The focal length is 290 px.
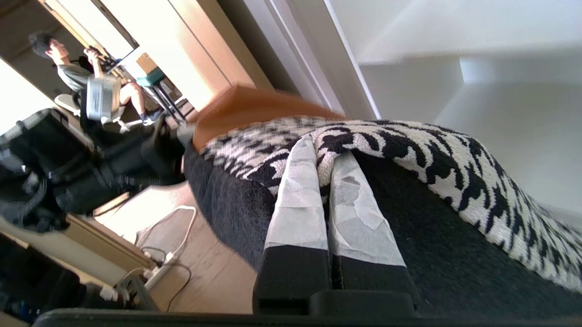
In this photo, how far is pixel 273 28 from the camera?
80.0 cm

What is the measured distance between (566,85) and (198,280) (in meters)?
1.810

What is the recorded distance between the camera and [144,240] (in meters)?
2.249

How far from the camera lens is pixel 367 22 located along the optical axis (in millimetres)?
815

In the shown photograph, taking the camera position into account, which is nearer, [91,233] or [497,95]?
[497,95]

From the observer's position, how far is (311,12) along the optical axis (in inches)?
29.23

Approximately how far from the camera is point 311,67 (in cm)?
85.0

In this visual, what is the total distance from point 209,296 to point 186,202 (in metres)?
0.981

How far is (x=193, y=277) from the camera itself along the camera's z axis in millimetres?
1638

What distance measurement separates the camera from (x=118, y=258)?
1.801 meters

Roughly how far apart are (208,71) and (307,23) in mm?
380

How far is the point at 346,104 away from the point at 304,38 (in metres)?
0.223

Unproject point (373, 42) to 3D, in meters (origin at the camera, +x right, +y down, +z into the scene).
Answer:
(0.230, -0.356, 0.843)

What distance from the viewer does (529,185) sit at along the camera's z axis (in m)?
0.837

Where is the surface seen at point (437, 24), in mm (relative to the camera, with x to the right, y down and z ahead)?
(373, -366, 756)

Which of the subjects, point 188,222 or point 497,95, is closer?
point 497,95

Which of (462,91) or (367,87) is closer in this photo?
(367,87)

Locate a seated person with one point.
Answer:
(68, 67)
